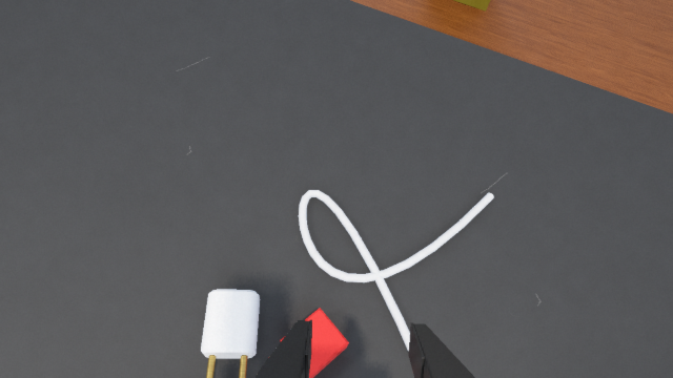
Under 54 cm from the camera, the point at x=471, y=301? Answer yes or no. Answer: yes
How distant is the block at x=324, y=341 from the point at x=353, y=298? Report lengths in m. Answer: Estimated: 0.043 m.
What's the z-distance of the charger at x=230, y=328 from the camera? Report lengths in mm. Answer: 261 mm from the camera.
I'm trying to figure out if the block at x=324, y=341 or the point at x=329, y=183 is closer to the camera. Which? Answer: The block at x=324, y=341.
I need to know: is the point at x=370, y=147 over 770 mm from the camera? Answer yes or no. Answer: no
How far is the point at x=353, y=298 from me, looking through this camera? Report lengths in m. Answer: Close to 0.301 m.
